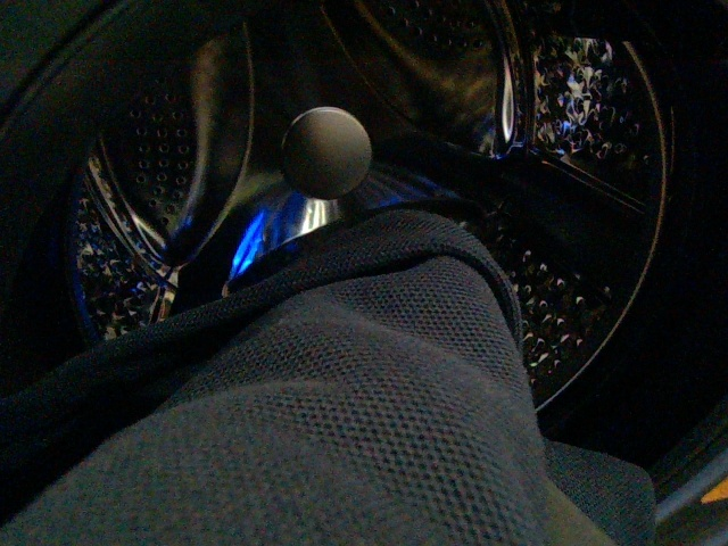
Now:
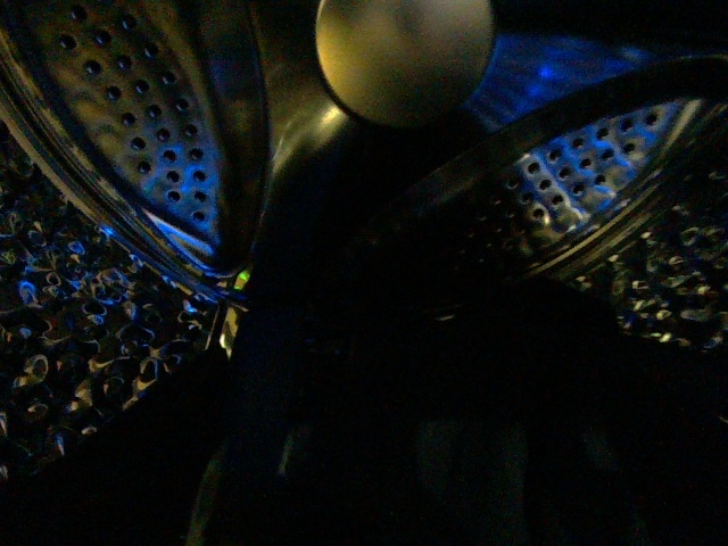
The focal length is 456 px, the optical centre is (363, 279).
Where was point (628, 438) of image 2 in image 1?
on the gripper
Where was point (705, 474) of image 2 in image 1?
on the gripper
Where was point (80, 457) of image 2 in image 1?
on the gripper
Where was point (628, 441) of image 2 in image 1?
on the gripper
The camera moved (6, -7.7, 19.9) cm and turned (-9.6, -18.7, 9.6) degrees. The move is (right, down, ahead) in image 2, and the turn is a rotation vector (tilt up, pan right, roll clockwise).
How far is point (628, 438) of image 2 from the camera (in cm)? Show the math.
In image 1: it moves with the camera, so can't triangulate
Depth by eye: about 8.8 cm
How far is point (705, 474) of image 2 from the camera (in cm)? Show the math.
In image 1: it moves with the camera, so can't triangulate
Depth by eye: about 6.9 cm
